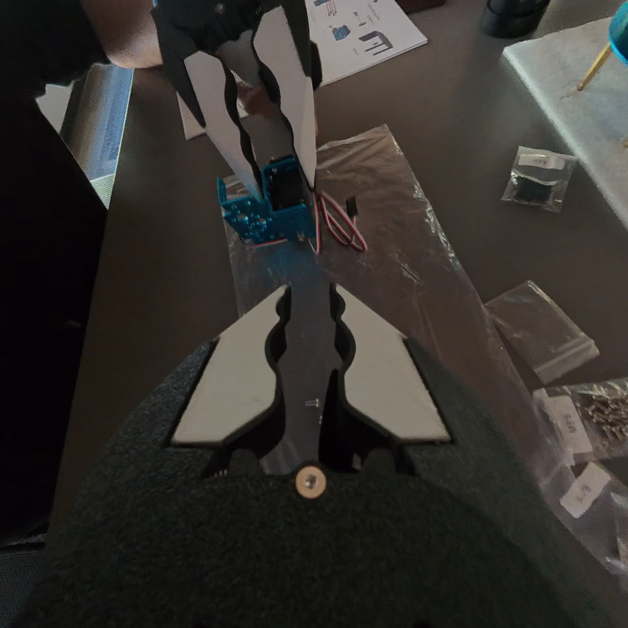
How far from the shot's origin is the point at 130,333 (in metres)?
0.226

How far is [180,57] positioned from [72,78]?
28.0 centimetres

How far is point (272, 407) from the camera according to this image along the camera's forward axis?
70mm

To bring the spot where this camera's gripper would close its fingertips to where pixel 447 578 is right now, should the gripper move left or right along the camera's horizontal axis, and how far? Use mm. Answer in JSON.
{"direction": "right", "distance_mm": 21}

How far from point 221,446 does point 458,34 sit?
1.431 feet

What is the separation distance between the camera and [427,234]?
211mm

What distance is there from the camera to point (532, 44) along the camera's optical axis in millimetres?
254

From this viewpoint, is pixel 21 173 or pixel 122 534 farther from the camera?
pixel 21 173

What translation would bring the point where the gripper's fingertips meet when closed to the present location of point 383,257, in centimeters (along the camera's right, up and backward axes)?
(5.6, 3.0, -5.8)

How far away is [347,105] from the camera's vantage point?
0.275m

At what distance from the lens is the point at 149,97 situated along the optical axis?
340 mm

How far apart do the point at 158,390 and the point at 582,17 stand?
481 mm

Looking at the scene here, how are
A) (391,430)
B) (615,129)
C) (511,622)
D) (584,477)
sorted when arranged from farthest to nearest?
1. (615,129)
2. (584,477)
3. (391,430)
4. (511,622)

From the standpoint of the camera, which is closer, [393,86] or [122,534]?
[122,534]

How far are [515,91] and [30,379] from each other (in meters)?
0.481

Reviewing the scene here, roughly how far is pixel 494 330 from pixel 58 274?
352 mm

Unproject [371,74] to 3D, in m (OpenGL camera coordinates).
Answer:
(0.062, 0.259, -0.285)

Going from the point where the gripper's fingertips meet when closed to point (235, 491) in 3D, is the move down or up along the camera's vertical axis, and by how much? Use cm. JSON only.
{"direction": "down", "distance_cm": 4.9}

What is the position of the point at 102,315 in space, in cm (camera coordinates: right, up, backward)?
(-19.0, -0.1, -23.7)

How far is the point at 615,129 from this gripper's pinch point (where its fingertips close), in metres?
0.280

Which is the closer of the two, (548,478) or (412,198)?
(548,478)

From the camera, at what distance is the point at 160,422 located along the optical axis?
0.219 ft

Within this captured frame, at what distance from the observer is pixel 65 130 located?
171.8 cm

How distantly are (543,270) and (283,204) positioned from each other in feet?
0.619

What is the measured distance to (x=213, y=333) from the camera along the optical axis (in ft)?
0.699

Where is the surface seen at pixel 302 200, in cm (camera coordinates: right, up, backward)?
(-0.8, 7.7, -17.9)

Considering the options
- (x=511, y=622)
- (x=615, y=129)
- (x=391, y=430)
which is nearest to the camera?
(x=511, y=622)
